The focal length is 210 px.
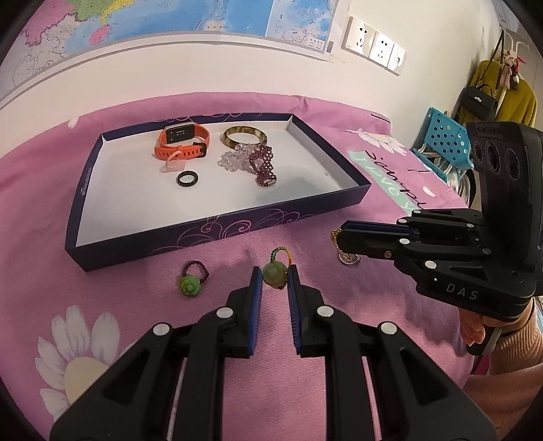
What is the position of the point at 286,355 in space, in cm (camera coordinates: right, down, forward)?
(0.9, 8.9, 11.6)

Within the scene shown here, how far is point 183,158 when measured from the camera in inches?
8.58

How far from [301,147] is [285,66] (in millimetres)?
185

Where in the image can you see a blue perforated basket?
(445, 136)

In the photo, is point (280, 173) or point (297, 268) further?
point (280, 173)

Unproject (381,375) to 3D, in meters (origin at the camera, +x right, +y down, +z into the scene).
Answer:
(0.038, 0.054, 0.050)

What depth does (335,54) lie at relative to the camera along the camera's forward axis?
329 millimetres

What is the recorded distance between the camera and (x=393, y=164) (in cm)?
35.3

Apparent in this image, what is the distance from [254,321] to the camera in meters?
0.078

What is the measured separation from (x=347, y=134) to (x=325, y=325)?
15.99 inches

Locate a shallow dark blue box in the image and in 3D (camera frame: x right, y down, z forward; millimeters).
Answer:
(218, 234), at (-43, 12, 159)

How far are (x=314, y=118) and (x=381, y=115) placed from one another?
0.278 m

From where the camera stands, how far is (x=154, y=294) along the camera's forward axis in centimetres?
12.3

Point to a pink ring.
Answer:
(169,162)

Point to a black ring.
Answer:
(187, 179)

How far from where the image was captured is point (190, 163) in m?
0.220

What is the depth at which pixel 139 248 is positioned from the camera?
5.00 inches

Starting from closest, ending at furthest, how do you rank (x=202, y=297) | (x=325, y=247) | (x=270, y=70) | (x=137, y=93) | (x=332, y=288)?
1. (x=202, y=297)
2. (x=332, y=288)
3. (x=325, y=247)
4. (x=137, y=93)
5. (x=270, y=70)

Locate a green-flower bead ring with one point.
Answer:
[275,270]

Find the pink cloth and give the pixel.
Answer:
(306, 373)

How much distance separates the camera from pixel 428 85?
49.5 cm

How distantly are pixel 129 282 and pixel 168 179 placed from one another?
0.115m

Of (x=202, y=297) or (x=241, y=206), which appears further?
(x=241, y=206)
